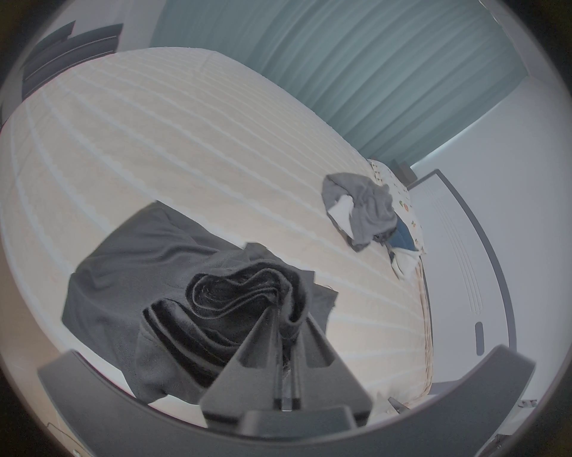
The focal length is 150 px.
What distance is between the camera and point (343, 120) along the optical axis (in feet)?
3.804

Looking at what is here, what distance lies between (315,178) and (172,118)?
40.7 centimetres

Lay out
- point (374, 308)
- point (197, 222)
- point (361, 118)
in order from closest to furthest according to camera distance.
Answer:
point (197, 222) < point (374, 308) < point (361, 118)

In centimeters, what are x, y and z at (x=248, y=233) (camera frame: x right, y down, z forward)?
(-5.9, 0.8, 24.8)

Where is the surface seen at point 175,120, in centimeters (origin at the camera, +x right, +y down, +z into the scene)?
(-24.1, -23.8, 25.4)

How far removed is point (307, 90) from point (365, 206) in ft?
4.338

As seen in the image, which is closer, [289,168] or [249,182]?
[249,182]

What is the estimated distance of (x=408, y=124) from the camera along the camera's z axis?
98.4cm

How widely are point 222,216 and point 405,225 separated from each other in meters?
0.614

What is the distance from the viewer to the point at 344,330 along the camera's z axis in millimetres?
266

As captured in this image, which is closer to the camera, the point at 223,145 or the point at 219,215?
the point at 219,215

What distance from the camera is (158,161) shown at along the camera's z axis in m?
0.203

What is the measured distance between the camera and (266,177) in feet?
1.086

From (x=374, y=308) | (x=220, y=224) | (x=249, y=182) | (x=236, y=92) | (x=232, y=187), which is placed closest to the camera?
(x=220, y=224)

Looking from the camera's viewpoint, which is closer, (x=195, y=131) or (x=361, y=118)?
(x=195, y=131)

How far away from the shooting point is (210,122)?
311 millimetres

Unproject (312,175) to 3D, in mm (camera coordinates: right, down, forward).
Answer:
(81, -157, 447)

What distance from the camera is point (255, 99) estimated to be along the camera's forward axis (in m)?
0.513

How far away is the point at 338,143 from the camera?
0.839m

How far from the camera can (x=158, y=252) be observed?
14.8cm

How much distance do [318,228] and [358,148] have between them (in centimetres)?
140.9

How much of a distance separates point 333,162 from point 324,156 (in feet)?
0.175

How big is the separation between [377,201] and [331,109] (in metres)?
1.233
